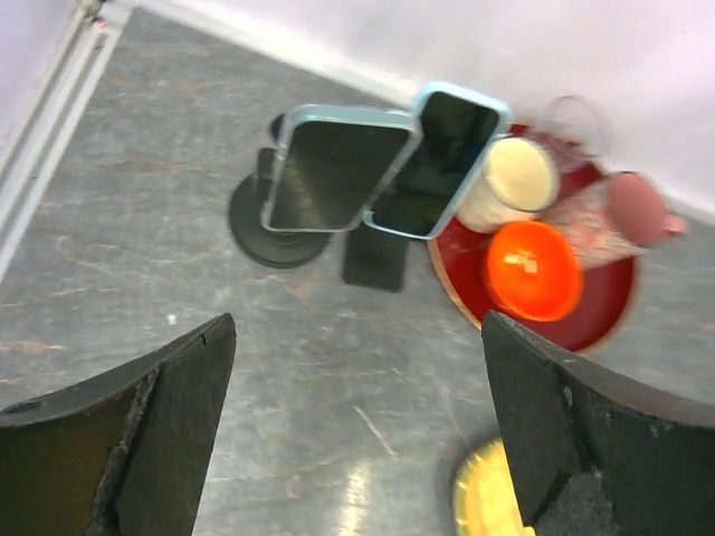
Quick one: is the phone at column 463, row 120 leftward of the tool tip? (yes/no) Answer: no
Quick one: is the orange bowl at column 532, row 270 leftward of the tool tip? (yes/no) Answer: no
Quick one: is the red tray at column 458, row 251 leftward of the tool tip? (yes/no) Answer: no
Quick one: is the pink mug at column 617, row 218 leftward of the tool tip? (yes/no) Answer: no
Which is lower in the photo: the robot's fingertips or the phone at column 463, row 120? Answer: the robot's fingertips
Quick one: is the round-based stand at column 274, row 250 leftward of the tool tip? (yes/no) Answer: yes
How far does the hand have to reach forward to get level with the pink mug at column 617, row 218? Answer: 24 cm
